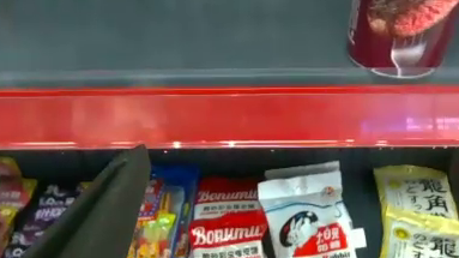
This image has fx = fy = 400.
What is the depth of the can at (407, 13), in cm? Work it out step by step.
Physical size ≈ 6.0 cm
Edges: (352, 6), (455, 20)
Size in pixels = √((455 - 352)² + (20 - 6)²) = 104 px
Depth = focal length · physical size / size in pixels = 400 · 6.0 / 104 = 23.1 cm
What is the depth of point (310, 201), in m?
0.64
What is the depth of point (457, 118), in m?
0.26
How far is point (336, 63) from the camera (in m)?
0.27
